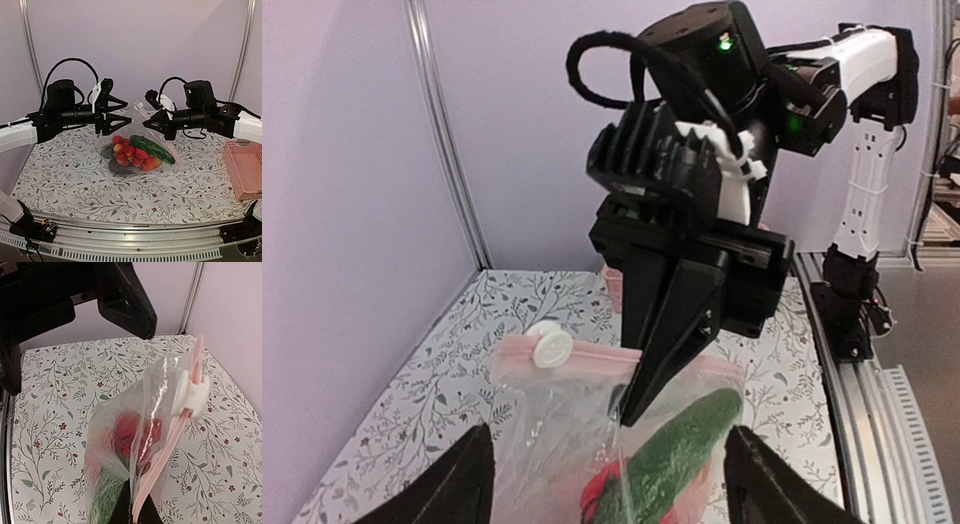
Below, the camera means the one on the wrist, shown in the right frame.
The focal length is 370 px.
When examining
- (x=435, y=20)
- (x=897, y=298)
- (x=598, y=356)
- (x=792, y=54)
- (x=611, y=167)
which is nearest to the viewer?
(x=611, y=167)

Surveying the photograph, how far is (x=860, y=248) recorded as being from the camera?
1.438 feet

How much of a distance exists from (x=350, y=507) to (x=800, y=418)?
634 millimetres

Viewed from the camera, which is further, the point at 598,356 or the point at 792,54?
the point at 792,54

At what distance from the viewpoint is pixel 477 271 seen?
2.960 ft

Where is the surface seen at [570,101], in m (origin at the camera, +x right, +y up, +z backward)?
(-0.070, 0.298, -0.672)

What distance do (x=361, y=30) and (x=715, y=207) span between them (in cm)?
71.9

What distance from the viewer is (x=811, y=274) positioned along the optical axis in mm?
666

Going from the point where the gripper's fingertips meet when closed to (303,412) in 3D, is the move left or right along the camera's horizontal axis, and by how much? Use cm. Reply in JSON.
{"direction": "left", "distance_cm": 46.0}

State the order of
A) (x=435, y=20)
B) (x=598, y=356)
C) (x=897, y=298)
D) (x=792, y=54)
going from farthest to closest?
(x=435, y=20) > (x=897, y=298) > (x=792, y=54) > (x=598, y=356)

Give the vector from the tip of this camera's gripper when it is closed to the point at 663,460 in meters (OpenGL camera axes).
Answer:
(0.031, -0.062, -0.092)

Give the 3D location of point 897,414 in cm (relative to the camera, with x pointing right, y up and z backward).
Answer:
(39.4, -21.4, -36.9)

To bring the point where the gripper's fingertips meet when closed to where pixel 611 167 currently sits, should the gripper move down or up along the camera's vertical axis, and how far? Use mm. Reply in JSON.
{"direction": "up", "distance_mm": 77}

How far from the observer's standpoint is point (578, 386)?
138 millimetres

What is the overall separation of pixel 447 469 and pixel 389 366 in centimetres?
66.2

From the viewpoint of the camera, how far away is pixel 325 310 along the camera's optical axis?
466 millimetres

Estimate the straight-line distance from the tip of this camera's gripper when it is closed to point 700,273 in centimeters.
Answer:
8.7

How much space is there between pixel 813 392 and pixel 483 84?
80.7 cm

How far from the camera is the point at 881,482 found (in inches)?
11.81

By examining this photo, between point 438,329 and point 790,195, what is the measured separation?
75.6cm

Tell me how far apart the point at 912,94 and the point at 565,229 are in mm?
701

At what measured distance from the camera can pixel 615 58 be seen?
0.612m

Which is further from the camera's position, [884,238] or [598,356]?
[884,238]

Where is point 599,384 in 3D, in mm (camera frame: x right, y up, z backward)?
(-3, -51, -144)

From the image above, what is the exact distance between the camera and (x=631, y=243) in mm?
177

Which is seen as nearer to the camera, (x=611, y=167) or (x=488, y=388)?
(x=611, y=167)

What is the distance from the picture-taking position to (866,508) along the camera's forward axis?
11.12 inches
